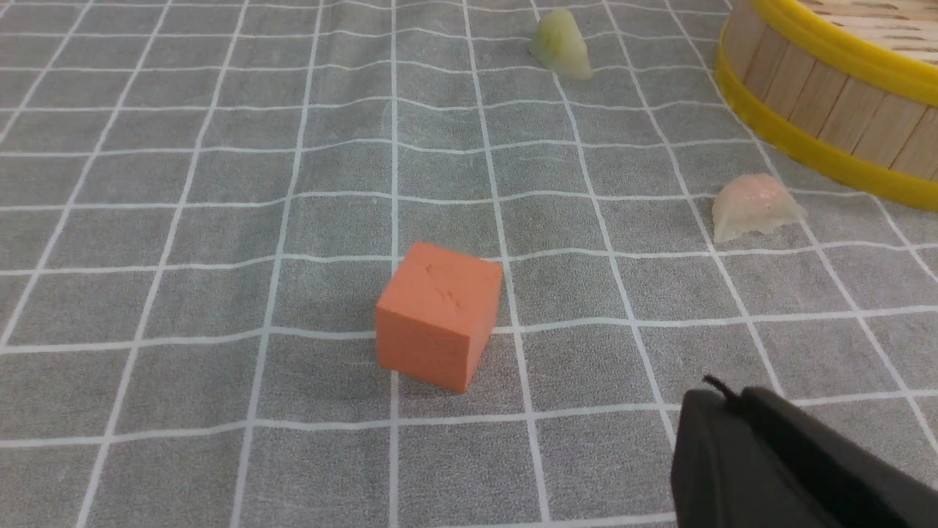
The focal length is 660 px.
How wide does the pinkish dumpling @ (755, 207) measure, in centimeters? 3.0 centimeters
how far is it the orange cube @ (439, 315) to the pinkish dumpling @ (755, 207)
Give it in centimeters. 18.5 centimeters
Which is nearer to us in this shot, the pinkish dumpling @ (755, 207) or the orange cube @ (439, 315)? the orange cube
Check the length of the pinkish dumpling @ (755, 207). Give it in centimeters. 4.2 centimeters
